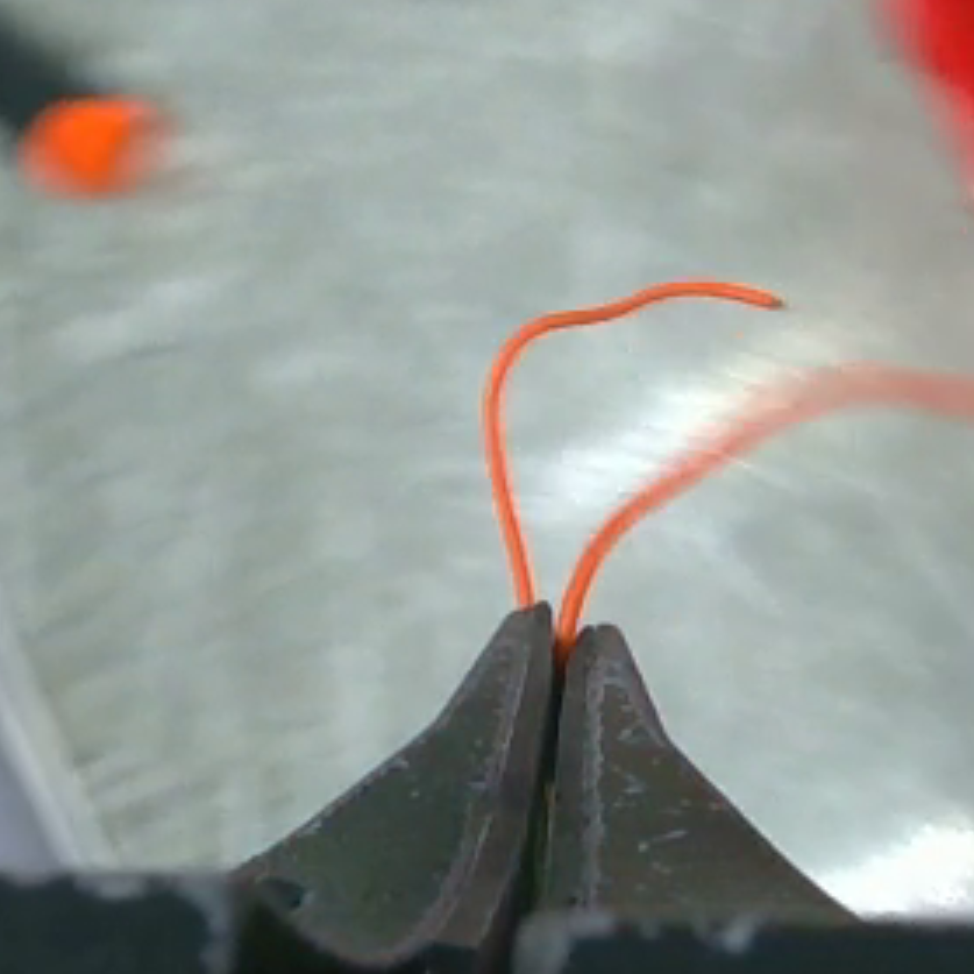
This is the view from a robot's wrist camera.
Operator: Width across the orange cap near column 85, row 148, please. Report lengths in cm. Tell me briefly.
Robot: Approximately 4.0 cm.
